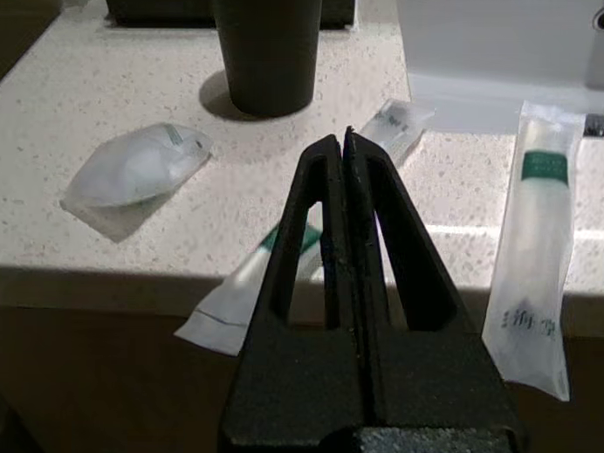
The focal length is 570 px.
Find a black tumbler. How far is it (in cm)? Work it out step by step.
Location: (265, 10)
Edges: (216, 19), (319, 19)
Size in the image = 319 - 216 = 103 px
Actual size ≈ 6.5 cm
Depth = focal length · actual size / size in the image = 570 · 6.5 / 103 = 36.0 cm
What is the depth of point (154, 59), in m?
0.458
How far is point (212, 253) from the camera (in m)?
0.304
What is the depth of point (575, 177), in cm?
33.2
